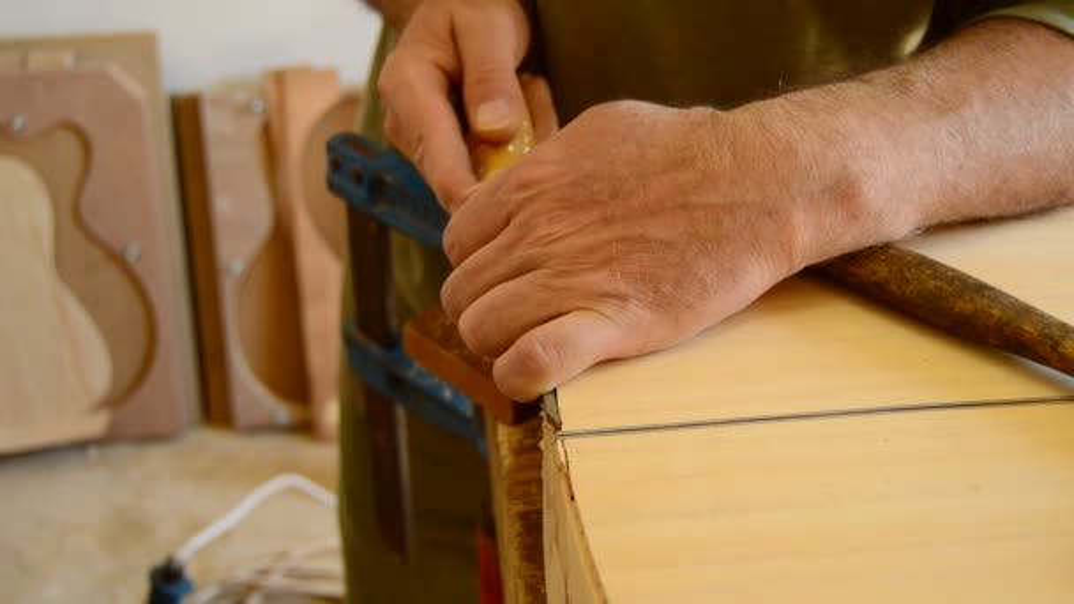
What's the distance from my viewpoint to the blue metal clamp at (424, 225)?
The blue metal clamp at (424, 225) sits about 61.3cm away.

